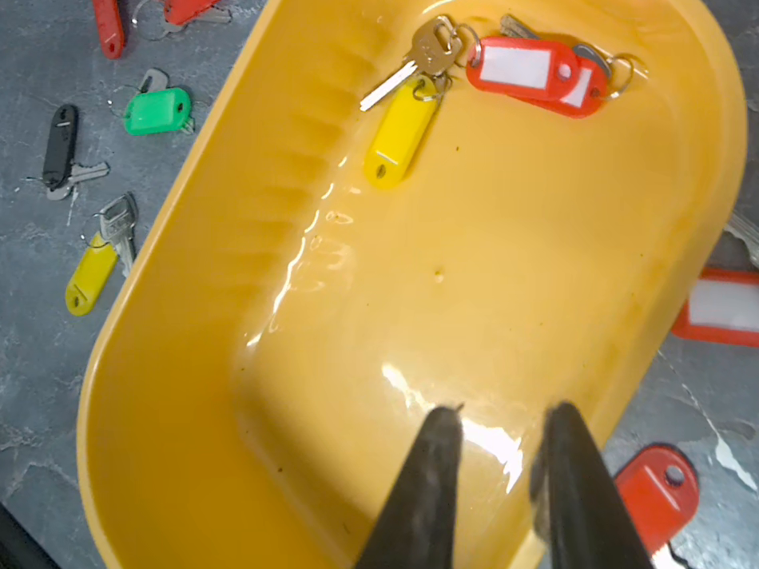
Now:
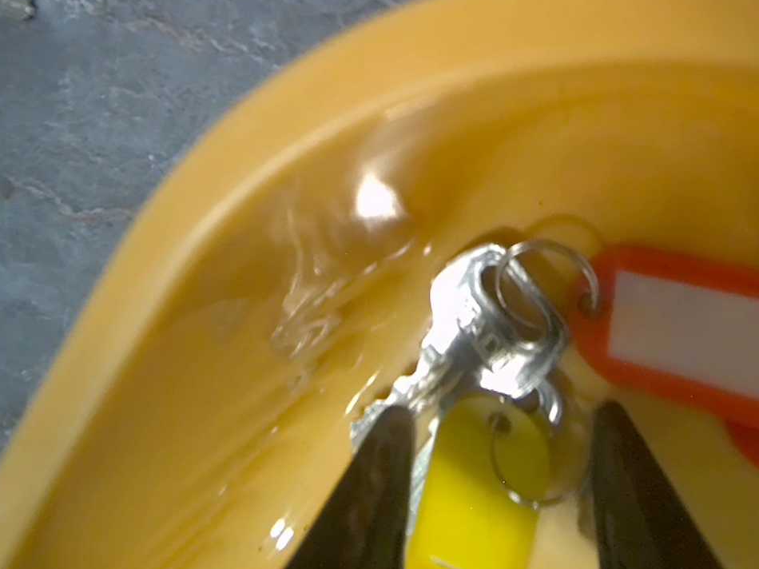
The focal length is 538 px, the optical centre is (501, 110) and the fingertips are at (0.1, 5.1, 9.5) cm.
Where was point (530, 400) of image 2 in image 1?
[435, 77]
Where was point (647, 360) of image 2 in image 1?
[492, 78]
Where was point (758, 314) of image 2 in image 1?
[533, 54]
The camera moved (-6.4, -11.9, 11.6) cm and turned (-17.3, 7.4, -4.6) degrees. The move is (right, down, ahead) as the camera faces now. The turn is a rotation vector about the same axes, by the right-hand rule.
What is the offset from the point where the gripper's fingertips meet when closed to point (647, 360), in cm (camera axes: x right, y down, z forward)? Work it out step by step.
Match in image 1: (492, 78)
Lens distortion: small
Without the rotation = (492, 78) rotated by (17.3, -7.4, 4.6) degrees = (428, -98)
Parallax in y = -98 − 360 = -458 px
Pixels from centre = -98 − 110 = -208 px
Depth = (focal length × move down − pixels from centre × move ahead) ÷ parallax = (538 × (-11.9) − (-208) × 11.6) ÷ (-458) = (-6402.2 − (-2412.8)) ÷ (-458) = -3989.4 ÷ (-458) = 8.7 cm
Right of the camera ≈ 2.4 cm
Down from the camera ≈ 3.8 cm
Offset = (right, down, depth) − fingertips = (2.4, 3.8, 8.7) − (0.1, 5.1, 9.5) = (2.3, -1.3, -0.8) cm
Is that point where the fingertips would close? maybe
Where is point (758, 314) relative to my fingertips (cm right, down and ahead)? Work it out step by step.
Match in image 1: (533, 54)
Lens distortion: small
Without the rotation = (533, 54) rotated by (17.3, -7.4, 4.6) degrees = (474, -121)
Parallax in y = -121 − 314 = -435 px
Pixels from centre = -121 − 110 = -231 px
Depth = (focal length × move down − pixels from centre × move ahead) ÷ parallax = (538 × (-11.9) − (-231) × 11.6) ÷ (-435) = (-6402.2 − (-2679.6)) ÷ (-435) = -3722.6 ÷ (-435) = 8.6 cm
Right of the camera ≈ 4.1 cm
Down from the camera ≈ 3.0 cm
Offset = (right, down, depth) − fingertips = (4.1, 3.0, 8.6) − (0.1, 5.1, 9.5) = (4.0, -2.1, -0.9) cm
Is that point where the fingertips would close? no
